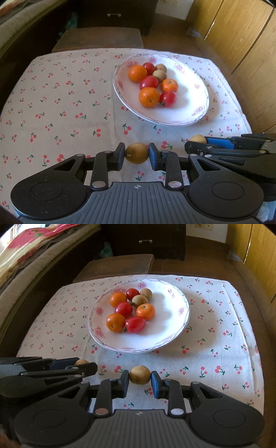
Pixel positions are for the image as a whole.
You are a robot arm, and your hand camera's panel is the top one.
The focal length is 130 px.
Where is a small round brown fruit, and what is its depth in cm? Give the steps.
Position in the image: (136, 156)
Edge pixels: (136, 142), (136, 164)
Apparent size = 164 − 142 = 22 px
Real size ≈ 2.5 cm
Depth = focal length × real size / apparent size = 130 × 2.5 / 22 = 14.8 cm
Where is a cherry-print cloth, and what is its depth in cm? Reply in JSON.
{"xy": [60, 103], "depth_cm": 20.5}
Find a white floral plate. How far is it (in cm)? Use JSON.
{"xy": [198, 110], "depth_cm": 21.7}
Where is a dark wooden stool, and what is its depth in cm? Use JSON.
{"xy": [100, 39], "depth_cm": 33.2}
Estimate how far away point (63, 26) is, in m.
0.498
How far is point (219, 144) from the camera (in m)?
0.155
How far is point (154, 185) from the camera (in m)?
0.060
